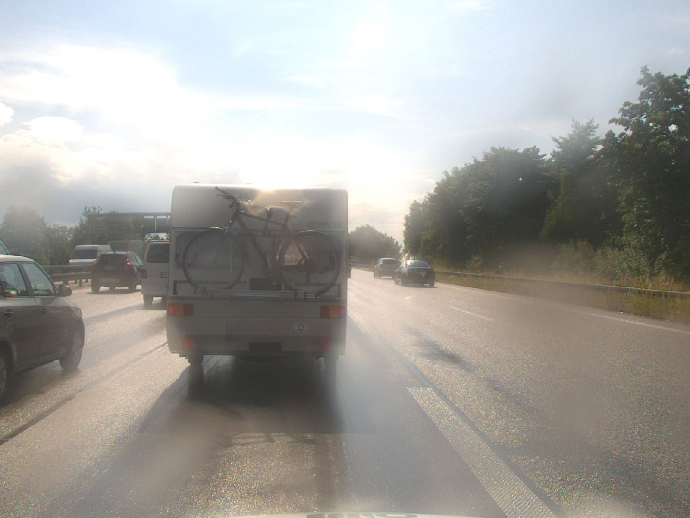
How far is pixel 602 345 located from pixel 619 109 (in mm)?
17509

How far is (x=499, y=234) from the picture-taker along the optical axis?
50.0 m

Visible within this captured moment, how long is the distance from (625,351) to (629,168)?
17282mm

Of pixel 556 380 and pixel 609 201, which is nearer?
pixel 556 380

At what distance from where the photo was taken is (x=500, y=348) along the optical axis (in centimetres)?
1258

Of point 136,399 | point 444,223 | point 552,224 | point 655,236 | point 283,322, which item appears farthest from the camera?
point 444,223

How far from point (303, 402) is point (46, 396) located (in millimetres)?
2825

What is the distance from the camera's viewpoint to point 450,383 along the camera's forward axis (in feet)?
28.8

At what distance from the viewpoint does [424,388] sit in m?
8.31

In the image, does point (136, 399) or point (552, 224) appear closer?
point (136, 399)

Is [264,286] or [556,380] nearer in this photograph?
[264,286]

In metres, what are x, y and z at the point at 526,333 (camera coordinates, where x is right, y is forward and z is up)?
(3.83, 14.84, -1.51)

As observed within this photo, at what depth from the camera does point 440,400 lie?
7560 millimetres

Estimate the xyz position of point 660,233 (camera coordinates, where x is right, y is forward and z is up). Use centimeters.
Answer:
(1227, 2746, 96)

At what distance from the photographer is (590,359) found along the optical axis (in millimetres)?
11109

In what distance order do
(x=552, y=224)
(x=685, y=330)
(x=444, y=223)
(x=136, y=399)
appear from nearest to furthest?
(x=136, y=399), (x=685, y=330), (x=552, y=224), (x=444, y=223)

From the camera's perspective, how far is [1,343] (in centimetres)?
681

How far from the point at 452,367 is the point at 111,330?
7.75 m

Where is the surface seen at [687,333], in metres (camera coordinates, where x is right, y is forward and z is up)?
(7.65, 15.80, -1.58)

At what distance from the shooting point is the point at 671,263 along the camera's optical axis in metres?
27.2

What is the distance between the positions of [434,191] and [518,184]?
19.8 m

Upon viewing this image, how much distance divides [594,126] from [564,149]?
2414 mm

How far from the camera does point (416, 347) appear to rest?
39.8 ft
